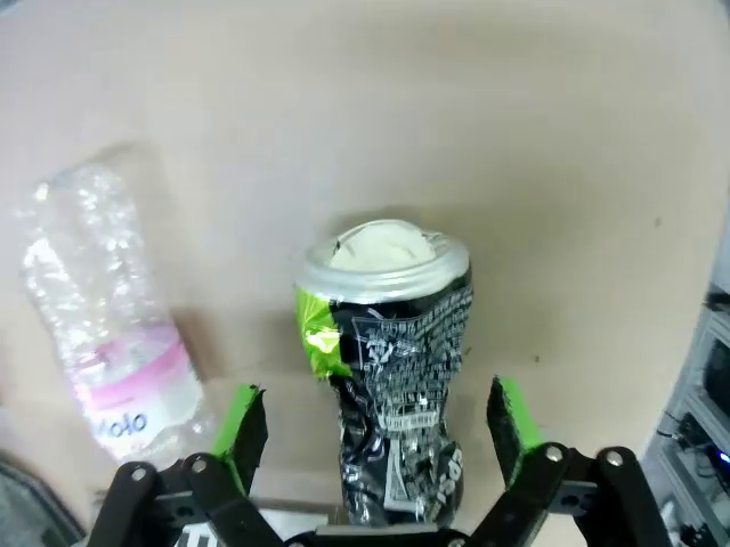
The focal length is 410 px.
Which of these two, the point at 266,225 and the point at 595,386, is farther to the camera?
the point at 595,386

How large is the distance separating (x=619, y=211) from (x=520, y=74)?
0.069m

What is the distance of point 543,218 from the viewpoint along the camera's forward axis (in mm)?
150

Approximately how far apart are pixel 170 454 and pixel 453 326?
0.124 meters

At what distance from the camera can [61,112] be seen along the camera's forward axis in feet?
0.458

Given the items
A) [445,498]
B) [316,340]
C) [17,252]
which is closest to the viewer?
[316,340]

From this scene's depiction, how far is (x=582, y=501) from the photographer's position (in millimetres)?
84

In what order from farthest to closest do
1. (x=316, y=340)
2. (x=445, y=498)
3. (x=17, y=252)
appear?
(x=17, y=252), (x=445, y=498), (x=316, y=340)

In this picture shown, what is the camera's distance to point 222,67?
0.441 ft

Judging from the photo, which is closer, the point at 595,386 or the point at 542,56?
the point at 542,56

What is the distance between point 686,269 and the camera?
6.02 inches

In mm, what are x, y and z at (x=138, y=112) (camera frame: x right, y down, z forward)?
(-92, -69, 141)

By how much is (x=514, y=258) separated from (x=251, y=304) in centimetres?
10.9

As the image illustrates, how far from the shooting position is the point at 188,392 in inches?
6.09

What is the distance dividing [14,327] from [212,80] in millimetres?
193

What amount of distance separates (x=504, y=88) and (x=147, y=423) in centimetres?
18.3

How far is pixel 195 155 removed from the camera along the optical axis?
14.7 cm

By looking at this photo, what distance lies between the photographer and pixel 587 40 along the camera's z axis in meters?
0.123

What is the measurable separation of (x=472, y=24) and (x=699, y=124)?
111 mm

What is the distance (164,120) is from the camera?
142 millimetres

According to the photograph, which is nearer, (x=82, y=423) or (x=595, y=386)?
(x=595, y=386)

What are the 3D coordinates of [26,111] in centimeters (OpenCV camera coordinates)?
(-16.4, -8.3, 13.9)

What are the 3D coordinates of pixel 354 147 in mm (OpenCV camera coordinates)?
(-4, -49, 144)
